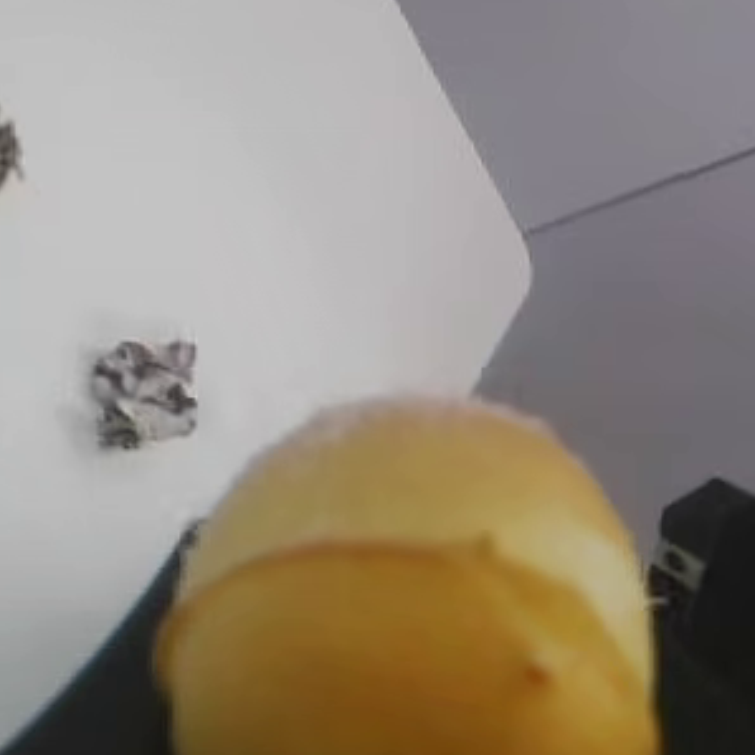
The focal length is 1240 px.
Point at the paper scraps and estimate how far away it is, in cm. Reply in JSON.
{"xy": [148, 393], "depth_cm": 49.0}
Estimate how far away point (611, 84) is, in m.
1.017
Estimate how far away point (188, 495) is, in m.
0.507
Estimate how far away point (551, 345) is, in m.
1.168
